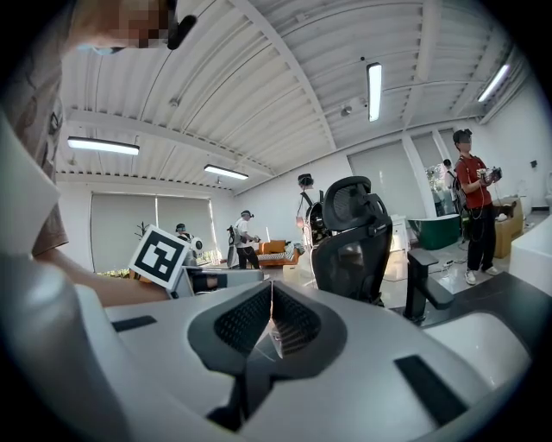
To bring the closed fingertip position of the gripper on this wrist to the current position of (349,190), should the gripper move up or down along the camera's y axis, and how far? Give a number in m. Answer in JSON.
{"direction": "up", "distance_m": 0.160}

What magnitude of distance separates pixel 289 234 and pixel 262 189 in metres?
1.736

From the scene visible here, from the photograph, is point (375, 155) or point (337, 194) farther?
point (375, 155)

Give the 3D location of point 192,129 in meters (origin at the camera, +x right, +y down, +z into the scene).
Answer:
(-1.371, -1.490, 1.679)

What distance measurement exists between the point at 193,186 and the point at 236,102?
3060 millimetres

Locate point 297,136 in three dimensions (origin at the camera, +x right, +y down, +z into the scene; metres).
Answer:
(0.473, -1.766, 2.499)

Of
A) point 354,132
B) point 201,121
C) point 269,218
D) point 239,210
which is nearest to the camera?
point 201,121

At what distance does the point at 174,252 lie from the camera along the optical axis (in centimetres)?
13.8

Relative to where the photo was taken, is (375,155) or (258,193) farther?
(258,193)

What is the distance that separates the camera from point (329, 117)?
6.595 feet

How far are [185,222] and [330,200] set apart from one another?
4177 mm

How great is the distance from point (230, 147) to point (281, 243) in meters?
2.742

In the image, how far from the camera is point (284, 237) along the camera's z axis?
3871mm

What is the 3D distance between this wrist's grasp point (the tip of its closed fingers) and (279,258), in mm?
3367

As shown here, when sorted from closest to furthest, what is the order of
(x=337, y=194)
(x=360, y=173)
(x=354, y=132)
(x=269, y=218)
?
(x=337, y=194)
(x=354, y=132)
(x=360, y=173)
(x=269, y=218)

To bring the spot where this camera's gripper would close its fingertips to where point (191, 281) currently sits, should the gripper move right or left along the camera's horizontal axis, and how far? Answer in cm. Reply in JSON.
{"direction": "left", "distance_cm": 11.4}

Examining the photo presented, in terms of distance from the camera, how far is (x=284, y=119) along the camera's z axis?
1.957 meters

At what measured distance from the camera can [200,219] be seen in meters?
3.854

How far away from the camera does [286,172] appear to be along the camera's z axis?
3.816m

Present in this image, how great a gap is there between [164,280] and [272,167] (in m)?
3.950

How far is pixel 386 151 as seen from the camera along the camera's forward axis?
2436 mm

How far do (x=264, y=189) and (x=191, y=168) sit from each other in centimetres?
227.1

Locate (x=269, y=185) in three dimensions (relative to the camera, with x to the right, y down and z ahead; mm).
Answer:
(-207, -1107, 4136)

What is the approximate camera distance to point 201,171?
3062mm

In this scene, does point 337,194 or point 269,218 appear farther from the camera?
point 269,218

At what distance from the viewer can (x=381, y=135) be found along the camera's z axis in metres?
2.283

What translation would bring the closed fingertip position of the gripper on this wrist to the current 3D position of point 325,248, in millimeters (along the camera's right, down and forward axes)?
(149, 30, 248)
